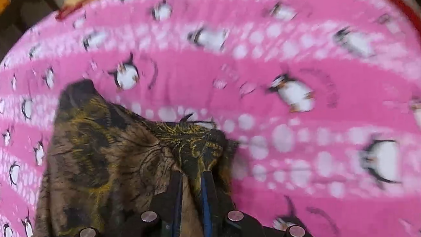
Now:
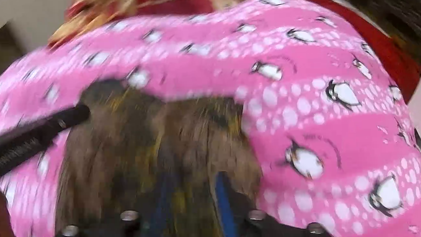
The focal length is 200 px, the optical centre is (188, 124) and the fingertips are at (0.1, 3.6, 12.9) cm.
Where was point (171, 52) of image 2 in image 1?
[175, 39]
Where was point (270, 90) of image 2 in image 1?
[286, 128]
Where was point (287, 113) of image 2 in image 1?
[298, 167]
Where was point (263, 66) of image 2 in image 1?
[289, 85]
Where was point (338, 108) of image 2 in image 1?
[367, 183]
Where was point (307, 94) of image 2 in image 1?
[336, 149]
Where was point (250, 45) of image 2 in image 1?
[281, 42]
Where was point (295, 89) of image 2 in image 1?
[323, 136]
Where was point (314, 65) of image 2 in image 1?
[360, 100]
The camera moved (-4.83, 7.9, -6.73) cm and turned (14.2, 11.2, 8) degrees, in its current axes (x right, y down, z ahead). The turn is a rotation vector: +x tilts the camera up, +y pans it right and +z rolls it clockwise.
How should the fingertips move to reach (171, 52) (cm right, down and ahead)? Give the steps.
In image 1: (175, 39)
Lens distortion: small
With the camera's turn undone = (175, 39) rotated by (-14.2, -11.2, -8) degrees = (129, 96)
Parallax in y = 96 - 52 = 44 px
Pixels from centre = 96 - 124 = -28 px
Depth = (focal length × move down - pixels from centre × move ahead) / parallax = (200 × 7.9 - (-28) × (-6.73)) / 44 = (1580 - 188.44) / 44 = 1391.56 / 44 = 31.6 cm
Right of the camera ≈ -2.9 cm
Down from the camera ≈ -11.9 cm
Offset = (right, down, depth) - fingertips = (-2.9, -11.9, 31.6) - (0.1, 3.6, 12.9) = (-3.0, -15.5, 18.7) cm
Would closing now pinch that exact spot? no
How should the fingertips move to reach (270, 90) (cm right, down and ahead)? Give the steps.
In image 1: (286, 128)
Lens distortion: significant, but it mostly cancels in the depth
With the camera's turn undone = (286, 128) rotated by (-14.2, -11.2, -8) degrees = (246, 166)
Parallax in y = 166 - 90 = 76 px
Pixels from centre = 166 - 124 = 42 px
Depth = (focal length × move down - pixels from centre × move ahead) / parallax = (200 × 7.9 - 42 × (-6.73)) / 76 = (1580 - (-282.66)) / 76 = 1862.66 / 76 = 24.5 cm
Right of the camera ≈ 10.8 cm
Down from the camera ≈ -4.5 cm
Offset = (right, down, depth) - fingertips = (10.8, -4.5, 24.5) - (0.1, 3.6, 12.9) = (10.7, -8.1, 11.6) cm
Would closing now pinch that exact spot? no
